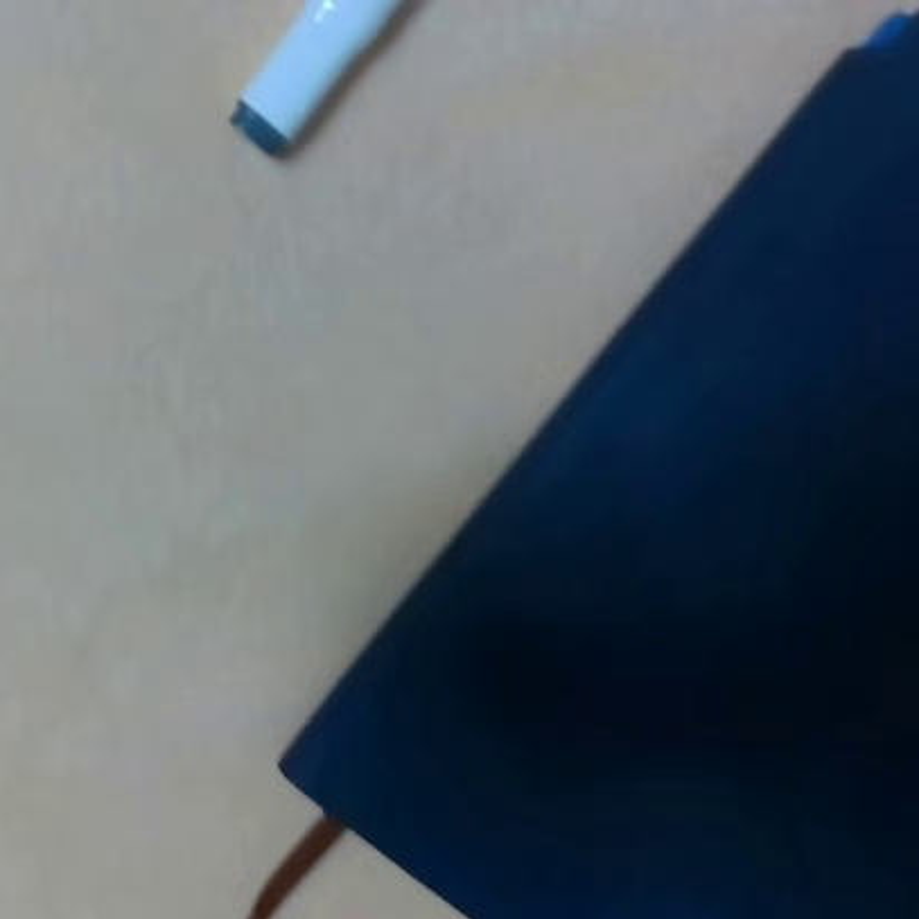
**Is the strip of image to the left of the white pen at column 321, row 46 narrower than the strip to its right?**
yes

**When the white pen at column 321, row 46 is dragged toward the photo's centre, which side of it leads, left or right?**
right

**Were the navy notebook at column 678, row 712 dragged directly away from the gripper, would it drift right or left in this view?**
right

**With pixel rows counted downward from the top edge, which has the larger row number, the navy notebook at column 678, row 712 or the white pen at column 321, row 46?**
the navy notebook

